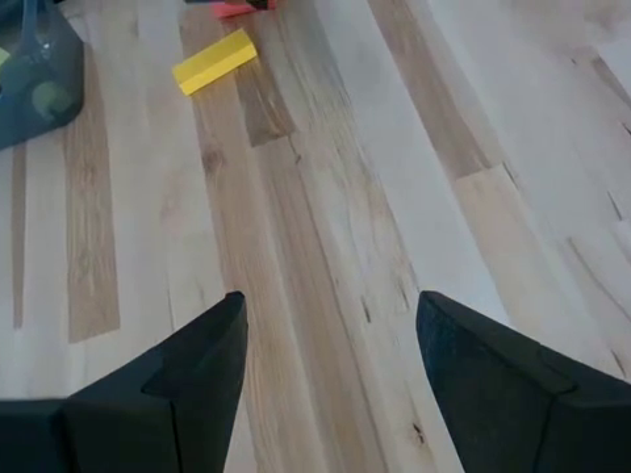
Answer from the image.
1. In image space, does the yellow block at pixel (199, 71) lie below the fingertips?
No
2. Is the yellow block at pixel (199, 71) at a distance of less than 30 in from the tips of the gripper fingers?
Yes
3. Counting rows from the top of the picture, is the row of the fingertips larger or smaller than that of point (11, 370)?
Smaller
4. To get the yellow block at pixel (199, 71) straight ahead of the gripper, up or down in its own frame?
Up
